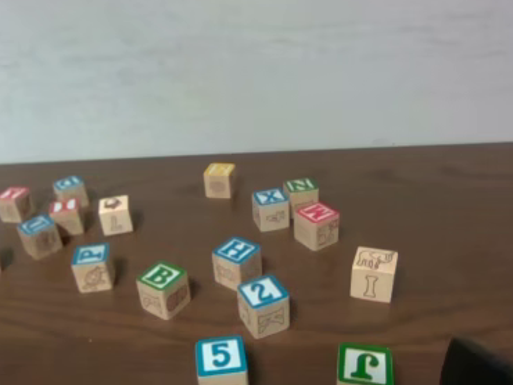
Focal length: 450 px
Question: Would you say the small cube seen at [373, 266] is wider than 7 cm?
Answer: no

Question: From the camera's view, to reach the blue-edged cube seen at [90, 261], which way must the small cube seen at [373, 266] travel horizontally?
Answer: left

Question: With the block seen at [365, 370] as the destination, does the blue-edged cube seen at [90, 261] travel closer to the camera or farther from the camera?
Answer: closer

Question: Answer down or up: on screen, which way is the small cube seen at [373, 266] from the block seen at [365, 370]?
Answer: up

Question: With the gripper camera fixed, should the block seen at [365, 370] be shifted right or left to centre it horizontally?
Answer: left

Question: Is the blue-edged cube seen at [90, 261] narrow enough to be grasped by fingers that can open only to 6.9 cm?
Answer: yes

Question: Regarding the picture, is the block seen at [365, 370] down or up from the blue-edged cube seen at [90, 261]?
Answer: down

